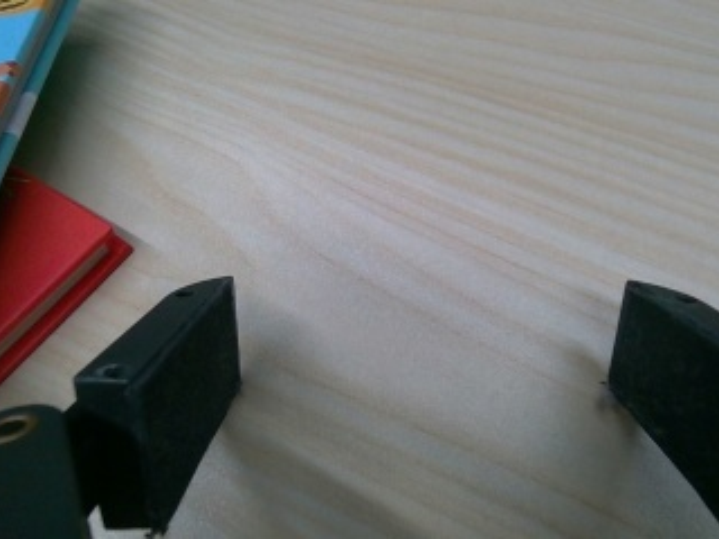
For pixel (302,288) versus pixel (697,461), the deeper object is pixel (302,288).
The camera's distance to the red book @ (25,279) comes out to 10.4 cm.
Measured from the camera, pixel (237,183) is 12.9 cm away.
The depth gap between pixel (526,407) and the farther pixel (129,212) is 2.7 cm.
From the viewpoint of this photo, pixel (481,297) is 11.1 cm away.
In the real scene, pixel (237,183) and the red book @ (25,279) are separated by 5.2 cm, point to point.
Pixel (358,117) sits 13.9 cm from the camera.
The distance from pixel (302,288) to pixel (526,407) is 5.5 cm.
